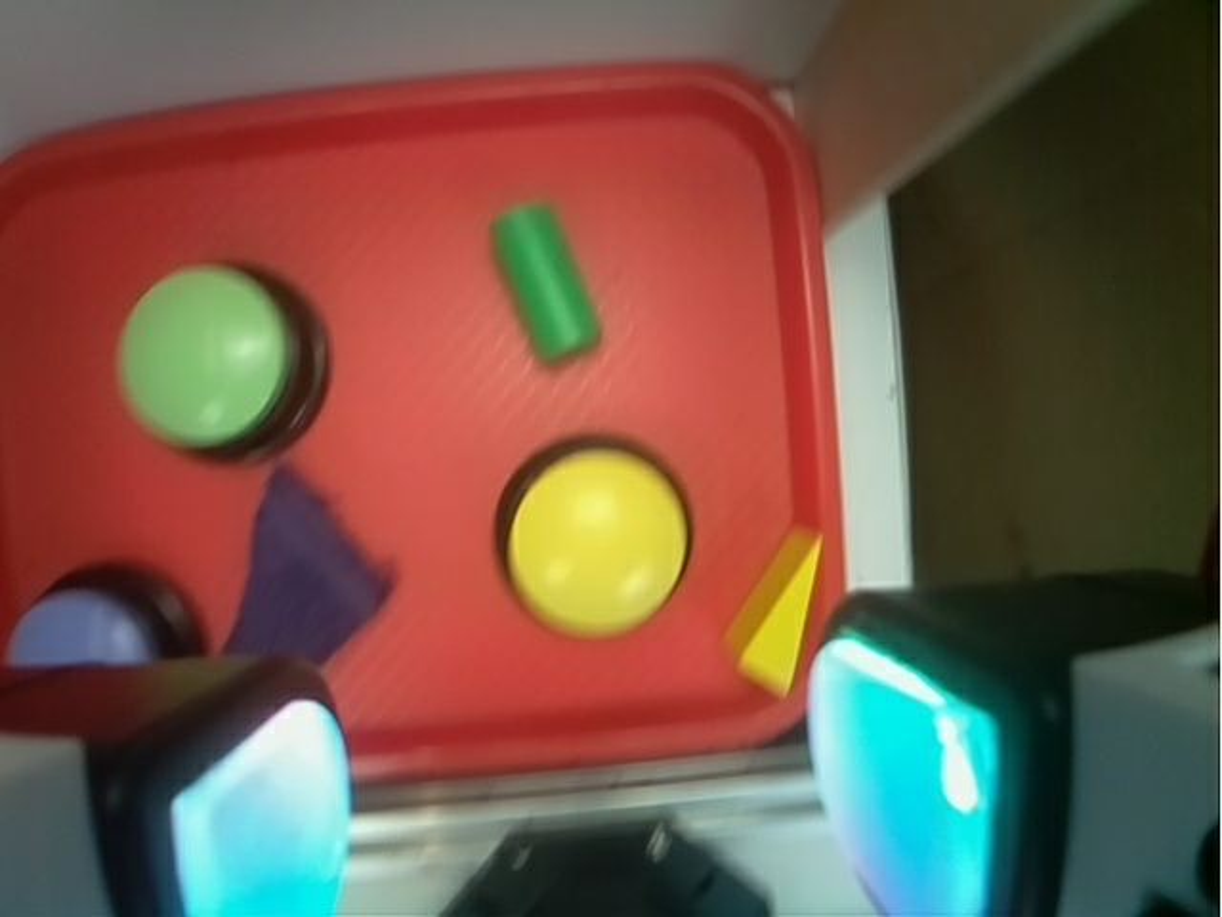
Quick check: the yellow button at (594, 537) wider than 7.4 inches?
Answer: Nope
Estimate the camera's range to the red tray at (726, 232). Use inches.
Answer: 11.1 inches
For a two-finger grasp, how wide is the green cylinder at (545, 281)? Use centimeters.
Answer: 2.9 centimeters
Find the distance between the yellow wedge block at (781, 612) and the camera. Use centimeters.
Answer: 26.5 centimeters
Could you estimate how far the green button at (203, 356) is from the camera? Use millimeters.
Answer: 245 millimeters
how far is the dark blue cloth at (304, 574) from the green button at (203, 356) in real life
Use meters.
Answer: 0.099 meters
